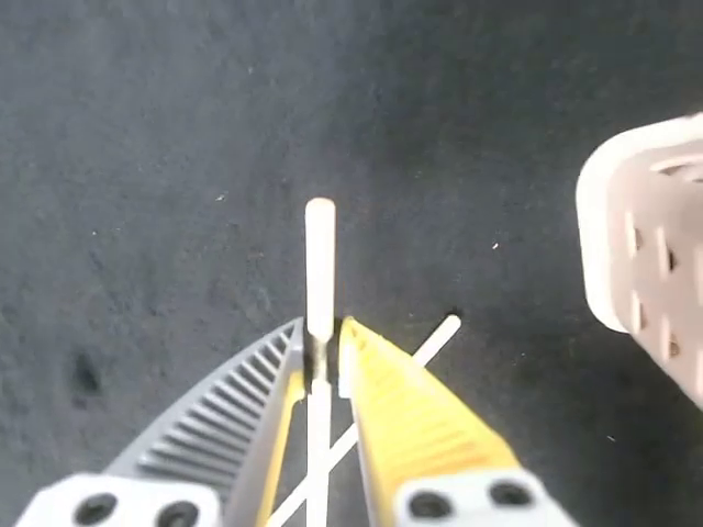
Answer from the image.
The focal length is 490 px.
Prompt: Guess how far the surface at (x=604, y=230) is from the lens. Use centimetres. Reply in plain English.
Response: I'd say 16.6 cm.

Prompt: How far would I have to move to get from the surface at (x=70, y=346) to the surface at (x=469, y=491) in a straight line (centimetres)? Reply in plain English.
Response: approx 16.7 cm

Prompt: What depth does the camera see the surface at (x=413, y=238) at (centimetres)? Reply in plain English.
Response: 16.7 cm.

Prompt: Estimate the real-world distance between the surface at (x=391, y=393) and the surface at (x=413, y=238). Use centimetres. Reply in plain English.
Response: Just about 7.1 cm.

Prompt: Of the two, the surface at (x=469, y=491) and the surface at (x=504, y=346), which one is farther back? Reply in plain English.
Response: The surface at (x=504, y=346) is more distant.

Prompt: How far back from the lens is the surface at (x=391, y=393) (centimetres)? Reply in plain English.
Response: 10.7 cm.

